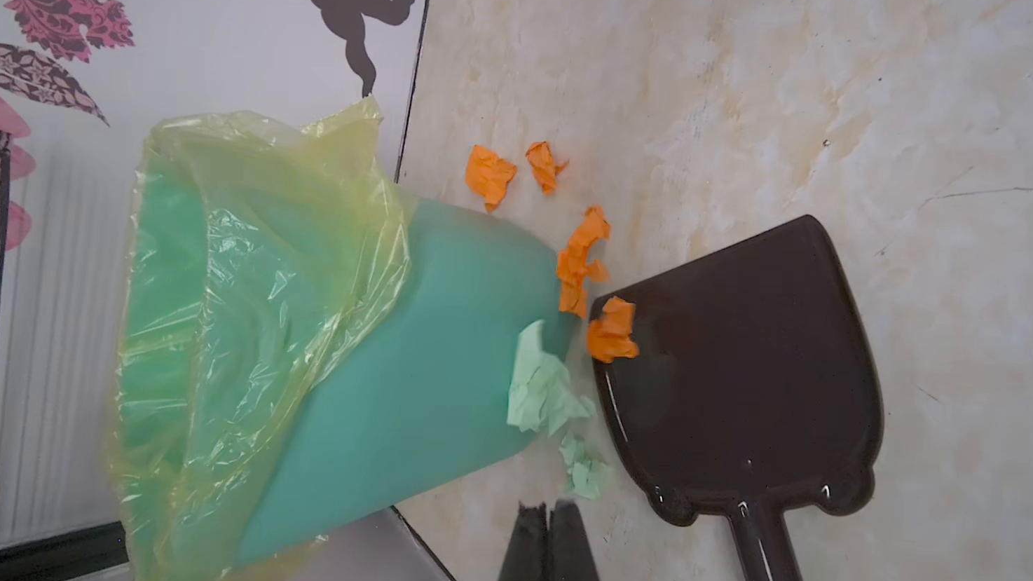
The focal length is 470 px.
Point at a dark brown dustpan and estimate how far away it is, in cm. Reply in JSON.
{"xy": [743, 408], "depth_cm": 29.1}
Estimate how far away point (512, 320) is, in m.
0.328
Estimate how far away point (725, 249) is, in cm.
30.9
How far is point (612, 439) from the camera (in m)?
0.354
